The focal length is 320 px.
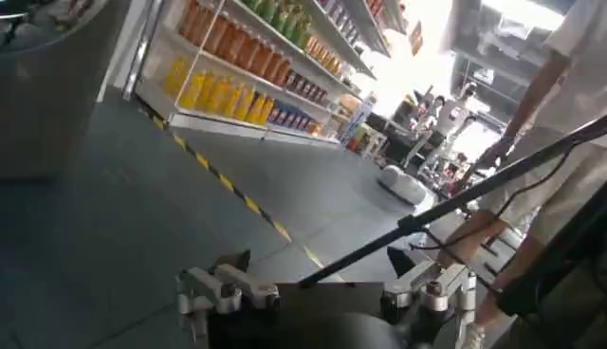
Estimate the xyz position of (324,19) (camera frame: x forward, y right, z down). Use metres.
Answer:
(2.160, 0.121, -1.112)

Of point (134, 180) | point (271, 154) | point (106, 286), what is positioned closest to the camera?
point (106, 286)

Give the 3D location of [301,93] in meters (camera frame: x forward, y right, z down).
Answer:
(2.779, -0.055, -0.770)

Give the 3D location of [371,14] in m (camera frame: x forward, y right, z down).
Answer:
(2.623, 0.538, -1.392)

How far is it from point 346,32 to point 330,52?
223 millimetres

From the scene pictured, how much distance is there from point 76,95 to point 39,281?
1.396 ft

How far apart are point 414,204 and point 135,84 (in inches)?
128.85

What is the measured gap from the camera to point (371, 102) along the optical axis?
4.217m

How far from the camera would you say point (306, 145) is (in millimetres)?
3592

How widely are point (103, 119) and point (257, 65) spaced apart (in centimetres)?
97.7

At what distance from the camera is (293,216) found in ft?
5.189

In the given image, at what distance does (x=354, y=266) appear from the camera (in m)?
1.485

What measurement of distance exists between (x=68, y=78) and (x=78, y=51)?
0.067m

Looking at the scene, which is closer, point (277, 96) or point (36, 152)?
point (36, 152)

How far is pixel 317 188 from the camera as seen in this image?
2.290m

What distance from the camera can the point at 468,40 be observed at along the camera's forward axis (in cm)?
638.9

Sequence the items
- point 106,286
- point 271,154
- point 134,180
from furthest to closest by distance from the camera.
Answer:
point 271,154
point 134,180
point 106,286

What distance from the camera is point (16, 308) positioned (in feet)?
1.746

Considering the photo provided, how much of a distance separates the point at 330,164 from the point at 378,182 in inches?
43.15

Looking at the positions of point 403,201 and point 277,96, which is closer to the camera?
point 277,96

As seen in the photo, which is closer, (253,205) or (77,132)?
(77,132)

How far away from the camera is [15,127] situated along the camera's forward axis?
2.275 feet

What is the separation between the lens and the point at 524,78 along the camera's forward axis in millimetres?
6219
